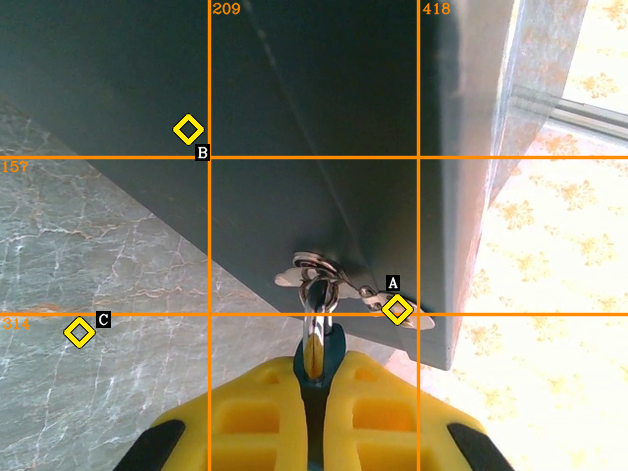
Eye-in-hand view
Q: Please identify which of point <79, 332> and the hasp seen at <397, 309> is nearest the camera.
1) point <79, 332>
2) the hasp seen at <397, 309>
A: 2) the hasp seen at <397, 309>
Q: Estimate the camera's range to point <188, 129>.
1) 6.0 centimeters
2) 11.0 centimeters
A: 1) 6.0 centimeters
